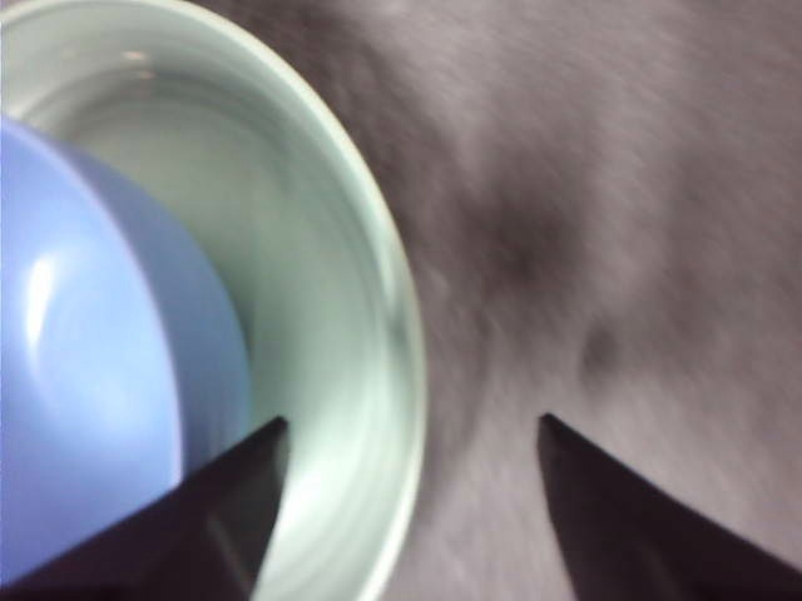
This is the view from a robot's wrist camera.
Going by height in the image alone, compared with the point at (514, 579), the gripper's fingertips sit higher.
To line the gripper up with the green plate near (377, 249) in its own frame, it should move 0.9 cm left and 3.1 cm up.
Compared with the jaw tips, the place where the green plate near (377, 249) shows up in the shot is higher.
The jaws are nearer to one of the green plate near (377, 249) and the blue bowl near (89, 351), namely the green plate.
